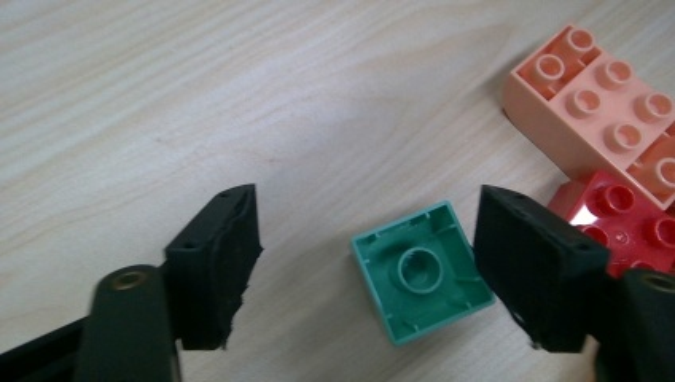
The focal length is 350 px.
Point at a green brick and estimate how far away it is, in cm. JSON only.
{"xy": [427, 287], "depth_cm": 11.0}
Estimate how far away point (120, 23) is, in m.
0.14
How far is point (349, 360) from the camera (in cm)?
11.2
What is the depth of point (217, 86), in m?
0.14
